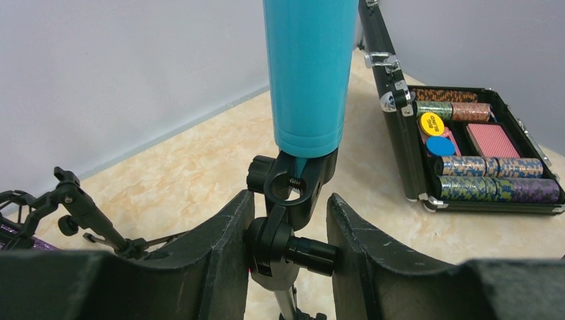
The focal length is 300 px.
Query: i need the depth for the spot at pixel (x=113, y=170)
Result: about 554 mm
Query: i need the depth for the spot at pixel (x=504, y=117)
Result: about 570 mm
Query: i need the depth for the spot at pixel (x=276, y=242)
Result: about 112 mm
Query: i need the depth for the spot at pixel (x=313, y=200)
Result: about 132 mm
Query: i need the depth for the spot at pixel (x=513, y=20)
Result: about 557 mm
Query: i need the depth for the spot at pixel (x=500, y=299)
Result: about 31 mm
